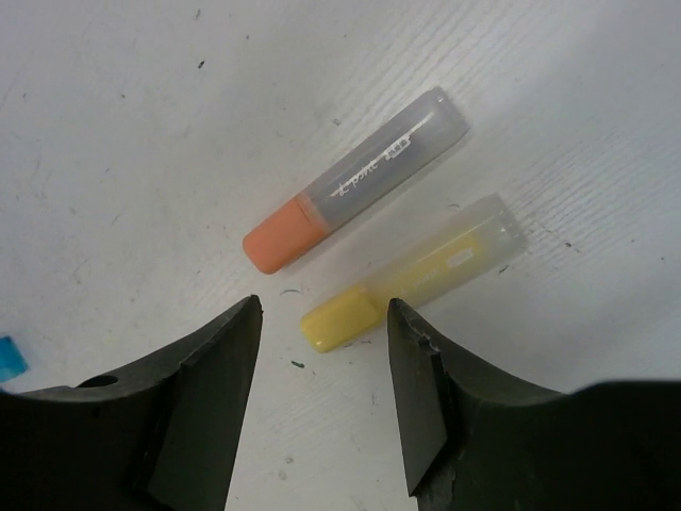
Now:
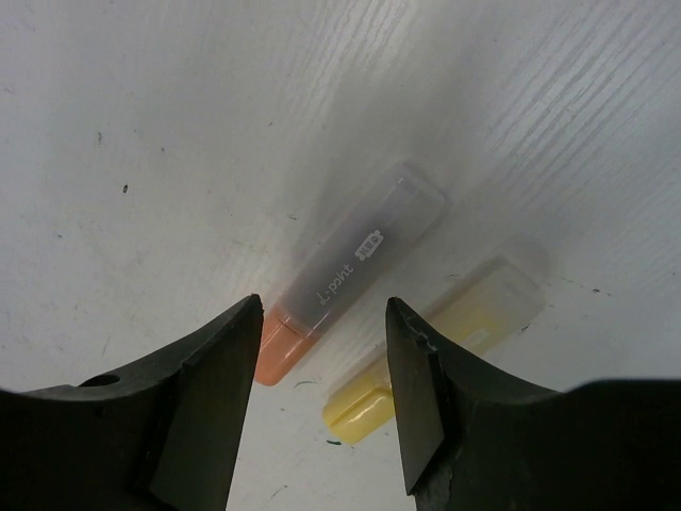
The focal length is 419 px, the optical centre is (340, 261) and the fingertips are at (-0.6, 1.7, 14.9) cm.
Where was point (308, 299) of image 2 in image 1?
[329, 190]
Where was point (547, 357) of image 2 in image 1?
[515, 304]
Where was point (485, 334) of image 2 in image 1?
[470, 255]
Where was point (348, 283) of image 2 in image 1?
[369, 182]
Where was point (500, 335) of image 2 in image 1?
[483, 267]
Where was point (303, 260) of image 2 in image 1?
[333, 162]
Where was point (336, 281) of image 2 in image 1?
[359, 175]
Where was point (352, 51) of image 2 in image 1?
out of view
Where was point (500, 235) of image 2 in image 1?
[501, 174]
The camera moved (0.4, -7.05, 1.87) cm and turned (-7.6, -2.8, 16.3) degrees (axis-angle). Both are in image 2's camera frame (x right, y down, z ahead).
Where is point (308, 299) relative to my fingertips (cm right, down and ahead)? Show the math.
Same point in image 1: (329, 190)
Lens distortion: small
With the camera's turn undone = (329, 190) rotated by (7.6, 2.8, -16.3) degrees = (321, 135)
Parallax in y = 135 - 299 = -164 px
Pixels from centre = 135 - 261 = -126 px
Depth = (focal length * move down - pixels from centre * move ahead) / parallax = (419 * (-7.05) - (-126) * 1.87) / (-164) = (-2953.95 - (-235.62)) / (-164) = -2718.33 / (-164) = 16.6 cm
Right of the camera = (x - centre x) * depth / focal length = (308 - 340) * 16.6 / 419 = -1.3 cm
Down from the camera = (y - centre y) * depth / focal length = (299 - 261) * 16.6 / 419 = 1.5 cm
From the fingertips = (right, down, depth) - fingertips = (-1.3, 1.5, 16.6) - (-0.6, 1.7, 14.9) = (-0.7, -0.2, 1.7) cm
Between the fingers? maybe
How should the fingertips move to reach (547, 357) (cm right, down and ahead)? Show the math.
Same point in image 1: (515, 304)
Lens distortion: small
With the camera's turn undone = (515, 304) rotated by (7.6, 2.8, -16.3) degrees = (537, 194)
Parallax in y = 194 - 357 = -163 px
Pixels from centre = 194 - 261 = -67 px
Depth = (focal length * move down - pixels from centre * move ahead) / parallax = (419 * (-7.05) - (-67) * 1.87) / (-163) = (-2953.95 - (-125.29)) / (-163) = -2828.66 / (-163) = 17.4 cm
Right of the camera = (x - centre x) * depth / focal length = (547 - 340) * 17.4 / 419 = 8.6 cm
Down from the camera = (y - centre y) * depth / focal length = (357 - 261) * 17.4 / 419 = 4.0 cm
From the fingertips = (right, down, depth) - fingertips = (8.6, 4.0, 17.4) - (-0.6, 1.7, 14.9) = (9.2, 2.3, 2.5) cm
Between the fingers? no
